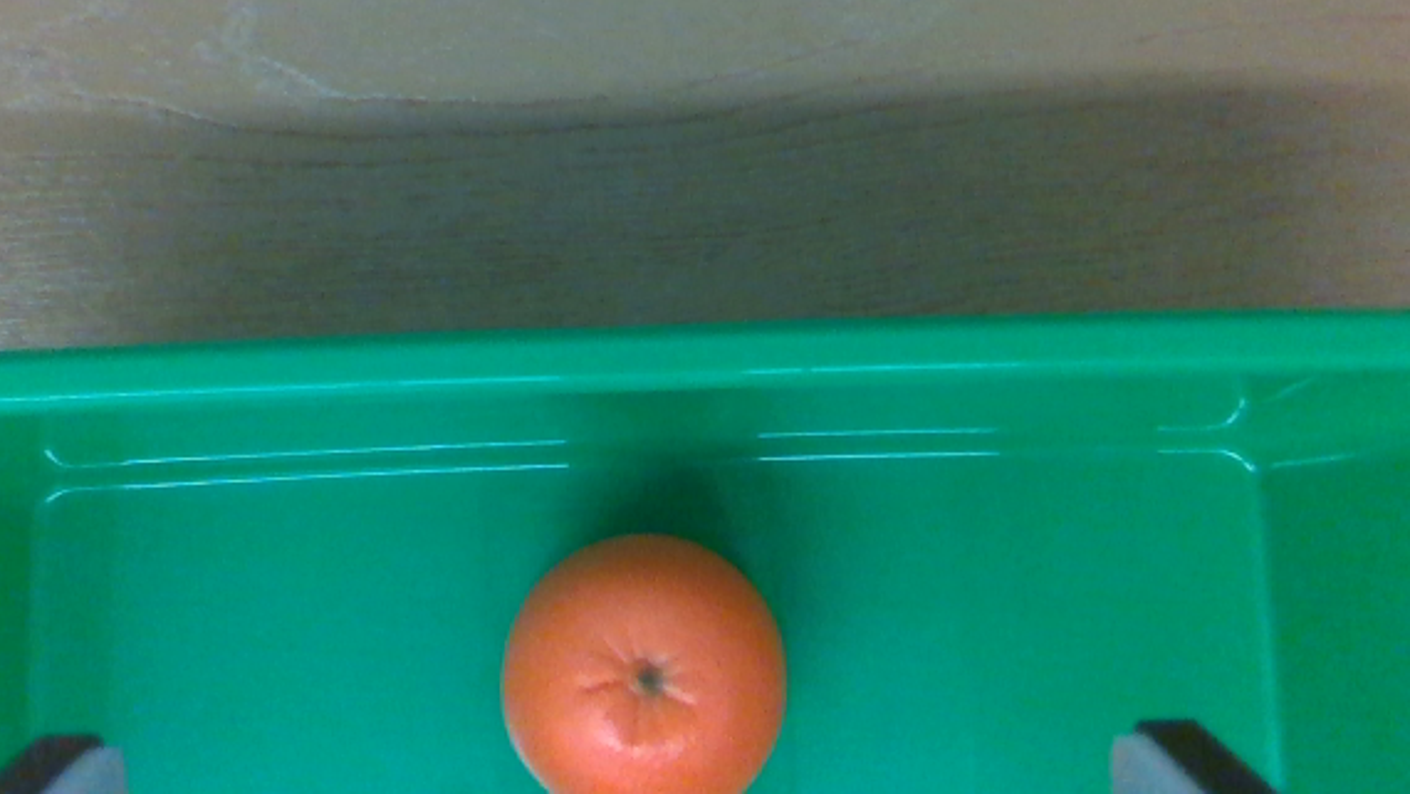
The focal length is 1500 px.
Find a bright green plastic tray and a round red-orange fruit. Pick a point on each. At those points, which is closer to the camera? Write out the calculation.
Bright green plastic tray: pixel (1027, 535), depth ≈ 42.7 cm
Round red-orange fruit: pixel (644, 664), depth ≈ 35.7 cm
Depths: 35.7 < 42.7
Closer: round red-orange fruit
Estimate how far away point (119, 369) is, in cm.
30.8
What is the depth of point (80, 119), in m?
0.448
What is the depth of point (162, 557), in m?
0.428
